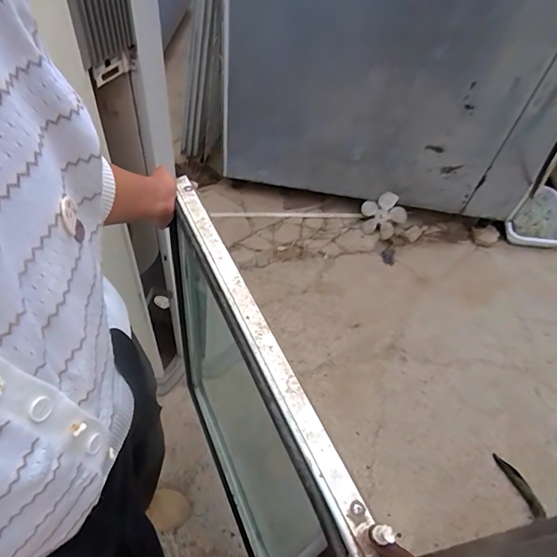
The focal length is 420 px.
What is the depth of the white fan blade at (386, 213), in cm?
173.3
